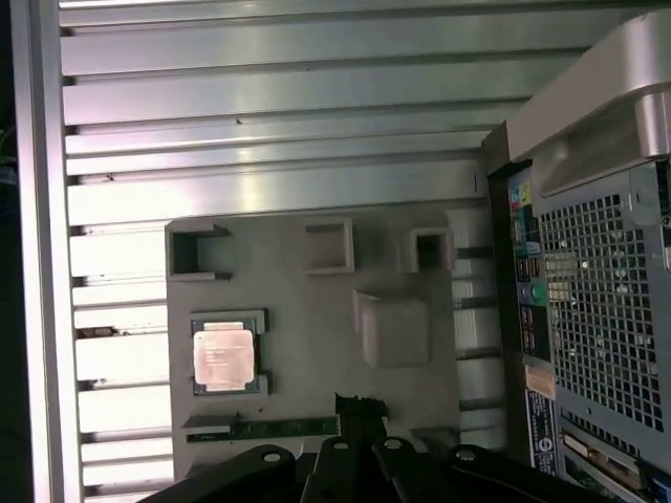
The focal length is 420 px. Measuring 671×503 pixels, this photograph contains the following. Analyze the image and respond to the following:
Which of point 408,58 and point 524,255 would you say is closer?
point 524,255

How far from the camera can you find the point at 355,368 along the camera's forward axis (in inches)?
12.44

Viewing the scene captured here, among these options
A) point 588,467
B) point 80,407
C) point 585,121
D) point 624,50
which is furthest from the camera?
point 80,407

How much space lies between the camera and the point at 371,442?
118 mm

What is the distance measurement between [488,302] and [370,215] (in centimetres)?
11.6

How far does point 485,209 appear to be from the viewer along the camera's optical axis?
33.0 centimetres

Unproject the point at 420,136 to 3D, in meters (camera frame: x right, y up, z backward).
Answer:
(0.069, 0.096, -0.330)

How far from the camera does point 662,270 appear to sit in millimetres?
176

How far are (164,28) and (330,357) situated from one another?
0.292 meters

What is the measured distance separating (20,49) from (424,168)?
331mm

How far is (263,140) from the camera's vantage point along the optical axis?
1.073 ft

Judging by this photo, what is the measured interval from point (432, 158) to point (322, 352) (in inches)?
6.90

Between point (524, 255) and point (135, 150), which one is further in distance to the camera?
point (135, 150)

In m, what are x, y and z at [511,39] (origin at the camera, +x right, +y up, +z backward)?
(0.145, 0.178, -0.335)

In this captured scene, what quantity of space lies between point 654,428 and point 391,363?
0.126 m

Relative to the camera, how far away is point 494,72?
33.4cm

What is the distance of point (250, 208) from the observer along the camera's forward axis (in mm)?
323

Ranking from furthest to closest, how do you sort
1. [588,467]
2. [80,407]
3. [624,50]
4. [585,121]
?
1. [80,407]
2. [588,467]
3. [585,121]
4. [624,50]

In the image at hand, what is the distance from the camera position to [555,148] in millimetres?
244

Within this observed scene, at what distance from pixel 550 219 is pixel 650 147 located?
9.1 centimetres

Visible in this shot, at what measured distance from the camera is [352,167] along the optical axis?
32.7 centimetres

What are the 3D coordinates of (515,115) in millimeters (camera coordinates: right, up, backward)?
(116, 91, -263)
